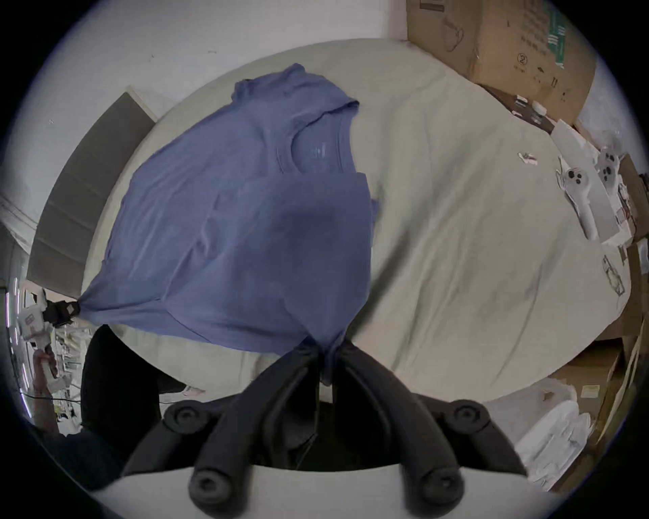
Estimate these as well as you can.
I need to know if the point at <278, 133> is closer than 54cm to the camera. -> Yes.
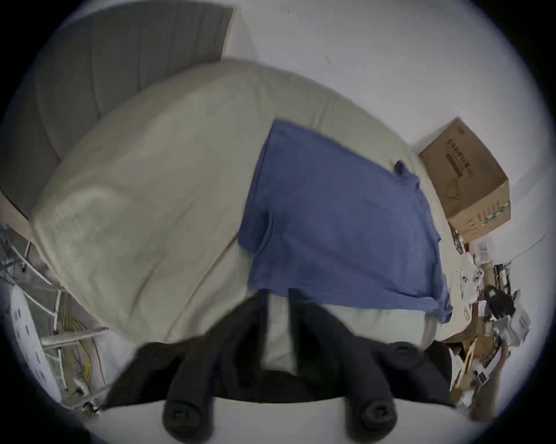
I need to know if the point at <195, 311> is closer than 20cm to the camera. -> Yes.
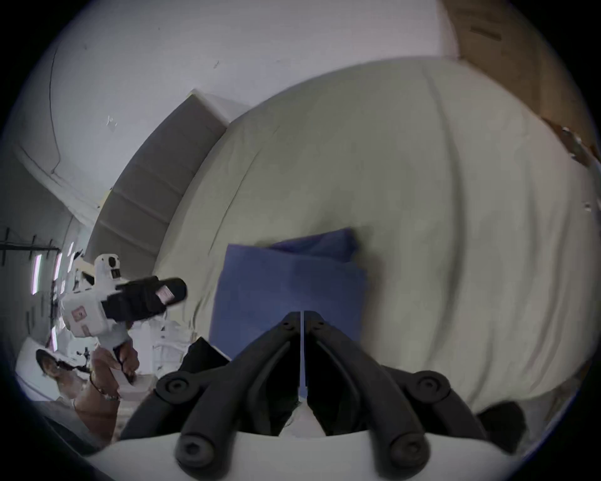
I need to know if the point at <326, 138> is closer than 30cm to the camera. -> No.
